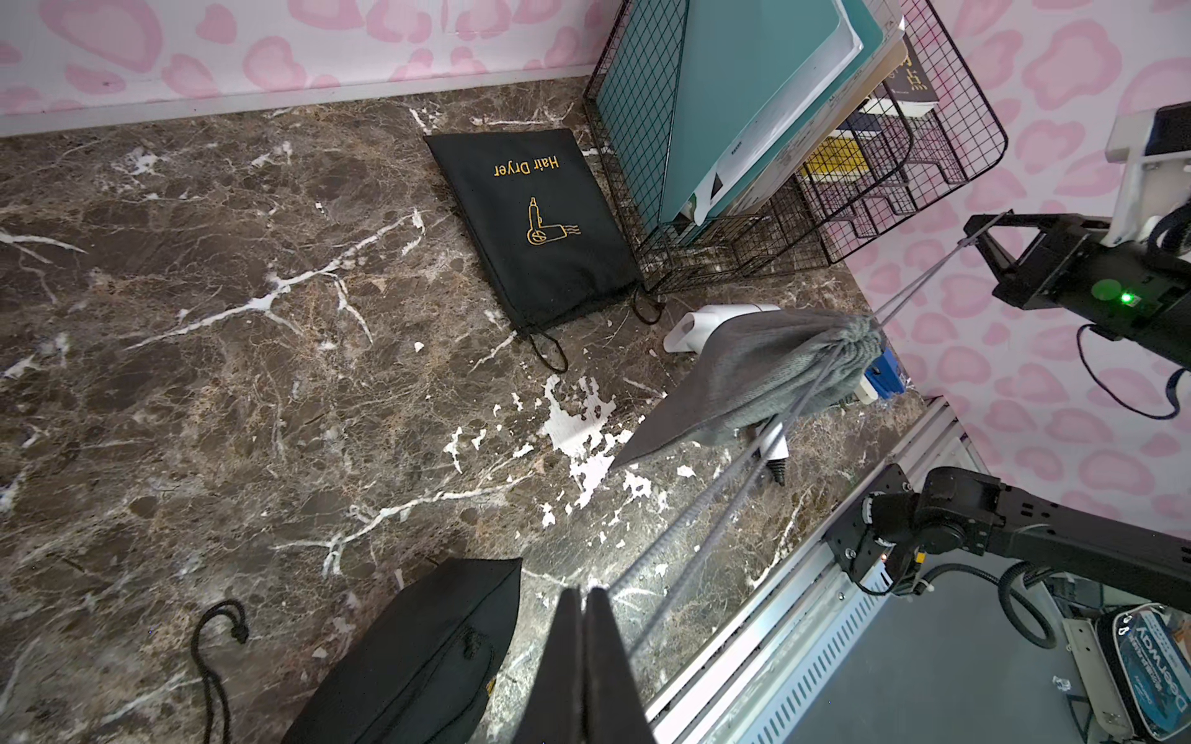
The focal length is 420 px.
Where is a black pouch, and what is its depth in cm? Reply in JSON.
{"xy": [556, 254], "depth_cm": 52.2}
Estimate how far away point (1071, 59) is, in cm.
52.8
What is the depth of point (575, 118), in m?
0.61
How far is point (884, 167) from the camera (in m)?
0.64
